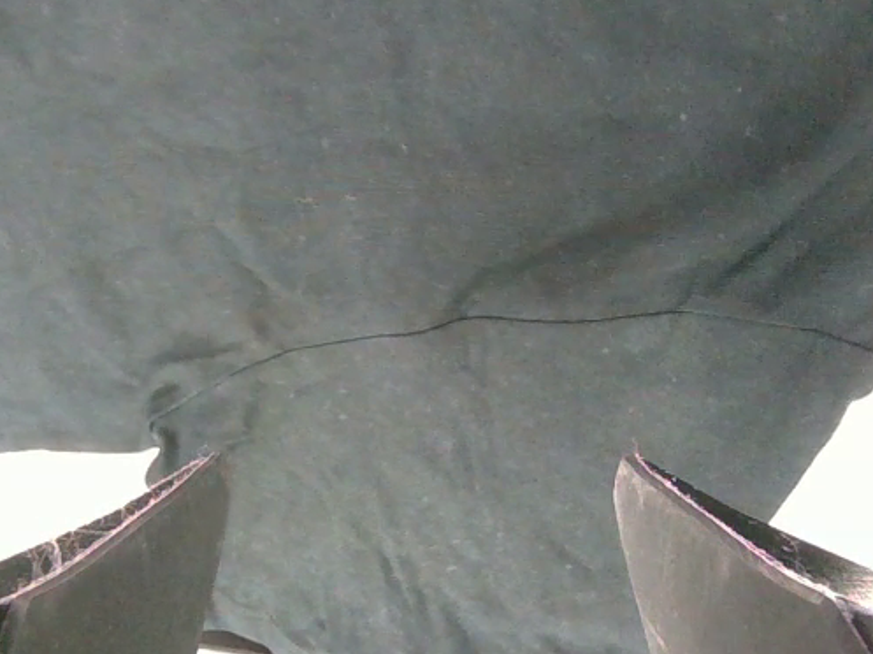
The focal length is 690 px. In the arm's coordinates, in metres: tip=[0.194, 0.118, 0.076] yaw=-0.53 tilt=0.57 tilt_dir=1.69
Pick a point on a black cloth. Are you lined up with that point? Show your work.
Black cloth: at (425, 236)
Where the gripper would land: (497, 367)
Error right in the picture ~ -0.022 m
Error up in the picture ~ 0.037 m
Picture right, in the arm's axes = (cos(yaw), sin(yaw)) = (cos(-0.53), sin(-0.53)) = (0.863, -0.506)
Picture up, in the arm's axes = (-sin(yaw), cos(yaw)) = (0.506, 0.863)
Move = error right * picture right + error up * picture up = -0.022 * (0.863, -0.506) + 0.037 * (0.506, 0.863) = (0.000, 0.043) m
New position = tip + move = (0.194, 0.118) + (0.000, 0.043) = (0.194, 0.161) m
Distance to move = sqrt(0.000**2 + 0.043**2) = 0.043 m
Lined up (within 0.02 m)? 0.043 >= 0.02, so no
